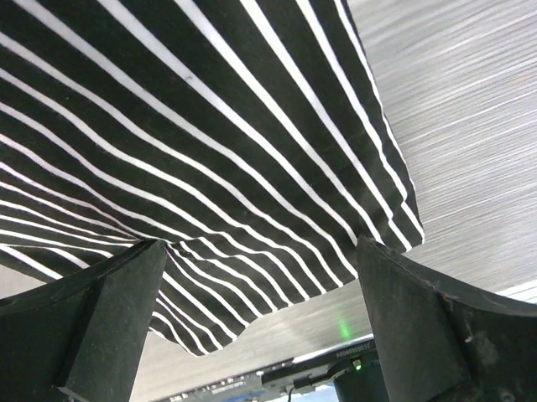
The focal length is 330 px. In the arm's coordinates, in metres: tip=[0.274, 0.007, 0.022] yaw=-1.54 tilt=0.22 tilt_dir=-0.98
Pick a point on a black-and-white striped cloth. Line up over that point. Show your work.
Black-and-white striped cloth: at (216, 129)
Spot straight below the gripper: (257, 235)
Offset right in the picture ≈ -0.012 m
Offset up in the picture ≈ 0.055 m
Picture right, in the arm's axes = (cos(yaw), sin(yaw)) = (cos(-1.54), sin(-1.54)) = (0.031, -1.000)
Picture up, in the arm's axes = (-sin(yaw), cos(yaw)) = (1.000, 0.031)
Move = offset right · picture right + offset up · picture up = -0.012 · (0.031, -1.000) + 0.055 · (1.000, 0.031) = (0.055, 0.014) m
New position = tip + move = (0.274, 0.007) + (0.055, 0.014) = (0.329, 0.021) m
Length of the move = √(0.055² + 0.014²) = 0.057 m
Lined up before the move (within 0.02 m)? 0.057 ≥ 0.02, so no
